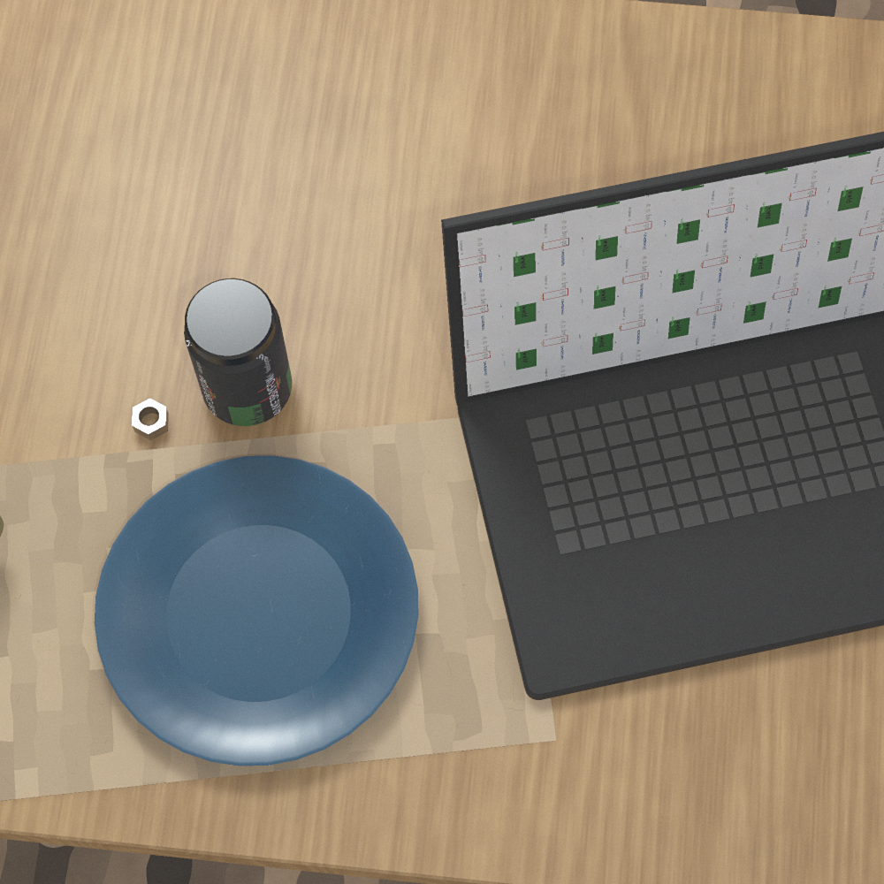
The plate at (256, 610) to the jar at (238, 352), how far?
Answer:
0.20 m
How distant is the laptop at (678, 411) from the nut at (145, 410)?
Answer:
0.41 m
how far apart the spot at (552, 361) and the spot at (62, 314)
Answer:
0.39 m
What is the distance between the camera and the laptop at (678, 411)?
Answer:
1.49 m
